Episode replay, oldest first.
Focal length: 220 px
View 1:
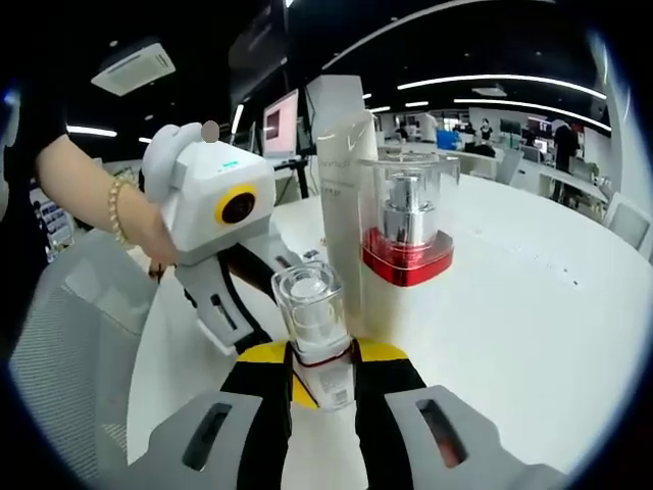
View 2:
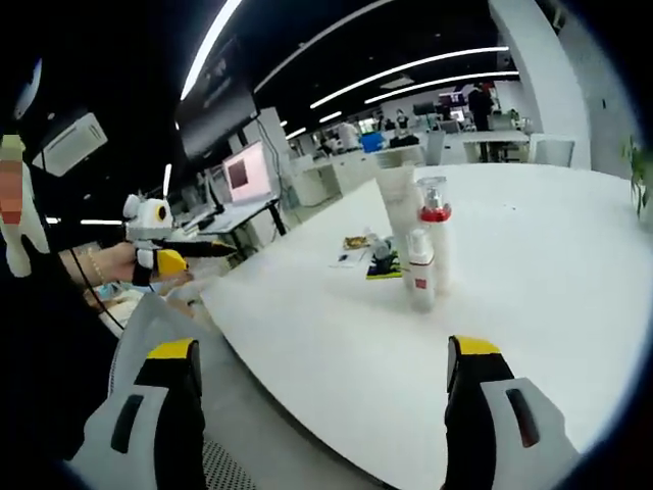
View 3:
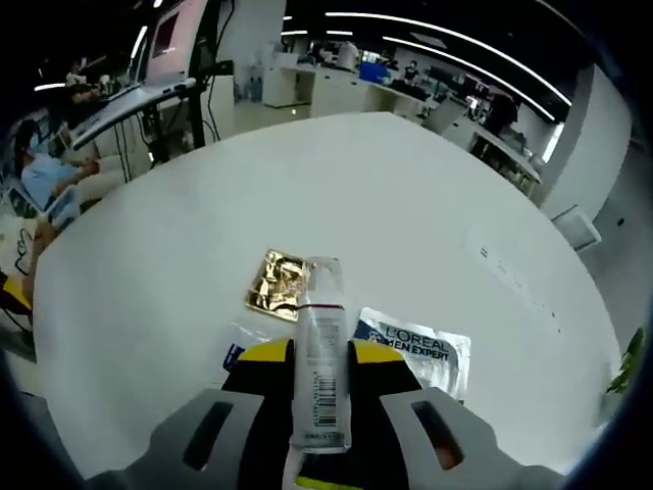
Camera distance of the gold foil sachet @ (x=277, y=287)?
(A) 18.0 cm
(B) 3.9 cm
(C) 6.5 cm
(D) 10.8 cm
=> A
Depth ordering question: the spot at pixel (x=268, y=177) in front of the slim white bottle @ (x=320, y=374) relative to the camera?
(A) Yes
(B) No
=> B
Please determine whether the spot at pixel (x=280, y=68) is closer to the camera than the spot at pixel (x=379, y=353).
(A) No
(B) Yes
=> A
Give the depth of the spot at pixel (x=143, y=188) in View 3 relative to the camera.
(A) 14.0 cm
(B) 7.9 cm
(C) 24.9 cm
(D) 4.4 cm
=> C
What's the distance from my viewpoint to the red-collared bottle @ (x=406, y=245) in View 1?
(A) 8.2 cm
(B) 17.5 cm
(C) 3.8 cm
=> A
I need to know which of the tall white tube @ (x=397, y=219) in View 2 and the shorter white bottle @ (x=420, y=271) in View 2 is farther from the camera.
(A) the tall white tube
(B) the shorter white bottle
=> A
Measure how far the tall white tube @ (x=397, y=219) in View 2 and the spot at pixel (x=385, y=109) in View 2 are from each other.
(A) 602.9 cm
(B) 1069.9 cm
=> A
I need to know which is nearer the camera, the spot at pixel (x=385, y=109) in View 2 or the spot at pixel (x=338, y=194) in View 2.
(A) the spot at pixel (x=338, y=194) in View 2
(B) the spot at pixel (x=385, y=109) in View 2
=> A
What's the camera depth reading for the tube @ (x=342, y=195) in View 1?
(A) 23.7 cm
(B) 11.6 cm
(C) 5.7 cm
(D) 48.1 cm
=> B
